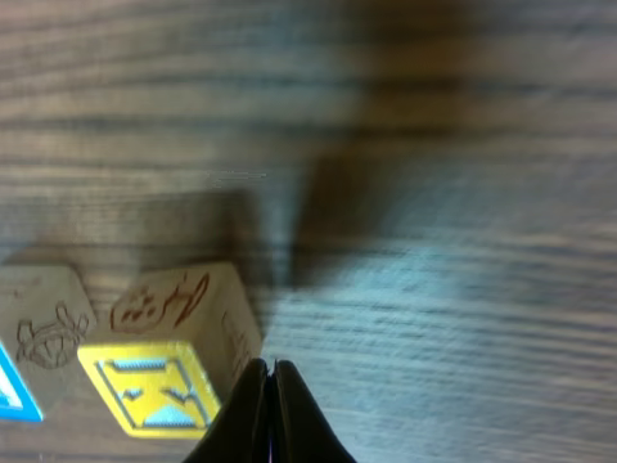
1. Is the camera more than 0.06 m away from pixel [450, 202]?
yep
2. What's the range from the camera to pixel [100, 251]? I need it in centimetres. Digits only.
11.1
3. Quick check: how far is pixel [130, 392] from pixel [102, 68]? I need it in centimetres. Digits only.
7.3
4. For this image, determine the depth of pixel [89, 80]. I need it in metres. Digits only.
0.088
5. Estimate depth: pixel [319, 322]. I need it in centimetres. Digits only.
11.3
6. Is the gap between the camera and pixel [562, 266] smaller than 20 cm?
yep
